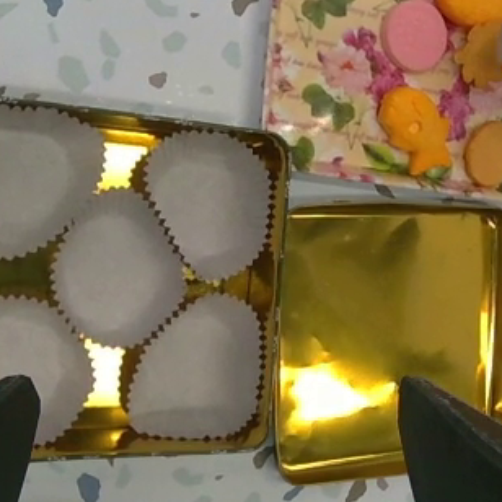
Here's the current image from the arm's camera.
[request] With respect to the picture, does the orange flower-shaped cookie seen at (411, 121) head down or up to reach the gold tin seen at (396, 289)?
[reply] down
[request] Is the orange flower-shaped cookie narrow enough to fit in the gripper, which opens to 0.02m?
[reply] no
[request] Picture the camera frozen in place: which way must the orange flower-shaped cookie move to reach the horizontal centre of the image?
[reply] left
